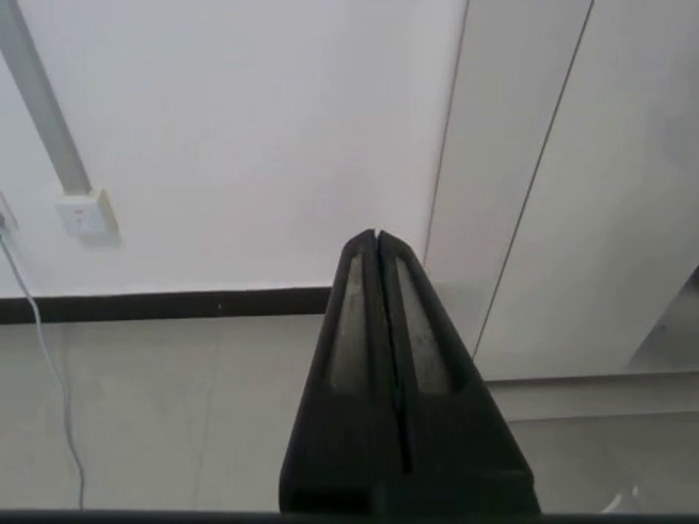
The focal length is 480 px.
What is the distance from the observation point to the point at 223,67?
0.692 meters

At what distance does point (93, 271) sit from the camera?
2.936 feet

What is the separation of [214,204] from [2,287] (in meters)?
0.466

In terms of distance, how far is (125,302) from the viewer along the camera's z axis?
0.940m

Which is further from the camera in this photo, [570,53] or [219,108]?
[219,108]

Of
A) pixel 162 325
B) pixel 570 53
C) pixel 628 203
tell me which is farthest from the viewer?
pixel 162 325

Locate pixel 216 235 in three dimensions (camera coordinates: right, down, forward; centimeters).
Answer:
(-25.0, -5.0, 87.5)

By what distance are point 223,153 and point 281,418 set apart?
1.593ft

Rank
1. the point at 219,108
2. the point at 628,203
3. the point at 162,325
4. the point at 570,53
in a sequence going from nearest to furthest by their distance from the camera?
the point at 570,53 → the point at 628,203 → the point at 219,108 → the point at 162,325

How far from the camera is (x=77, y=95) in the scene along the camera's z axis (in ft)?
2.263

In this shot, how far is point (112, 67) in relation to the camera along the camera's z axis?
672 mm

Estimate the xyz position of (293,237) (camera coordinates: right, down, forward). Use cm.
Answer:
(-10.8, -4.5, 90.0)

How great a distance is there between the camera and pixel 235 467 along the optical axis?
80.7 cm

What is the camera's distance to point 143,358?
929mm

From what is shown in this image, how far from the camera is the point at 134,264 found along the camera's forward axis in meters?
0.894

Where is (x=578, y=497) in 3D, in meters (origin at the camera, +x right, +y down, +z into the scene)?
(0.402, 0.414, 0.826)

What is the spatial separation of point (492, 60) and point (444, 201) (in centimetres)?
26.5

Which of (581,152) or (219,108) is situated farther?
(219,108)

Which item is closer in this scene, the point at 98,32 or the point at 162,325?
the point at 98,32

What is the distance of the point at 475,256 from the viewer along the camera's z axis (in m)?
0.687

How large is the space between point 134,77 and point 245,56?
0.166 meters

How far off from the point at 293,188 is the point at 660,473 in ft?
2.785

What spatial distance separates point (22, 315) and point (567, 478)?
3.603 ft
